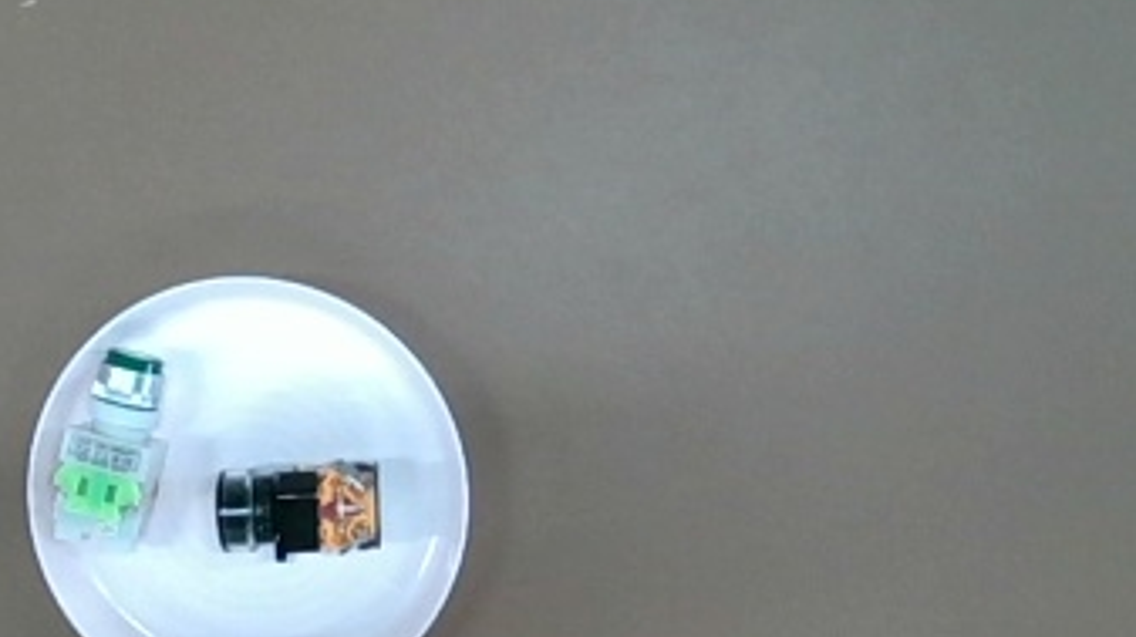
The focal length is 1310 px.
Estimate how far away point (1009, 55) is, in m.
0.520
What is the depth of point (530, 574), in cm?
55.9
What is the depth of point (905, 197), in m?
0.529
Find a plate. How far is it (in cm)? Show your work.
Position in the image: (281, 375)
Edges: (28, 495), (466, 495)
Span in pixels = 466 - 28 = 438 px
Actual span ≈ 18.4 cm
Distance from the camera = focal length · actual span / span in pixels = 1310 · 18.4 / 438 = 55.0 cm
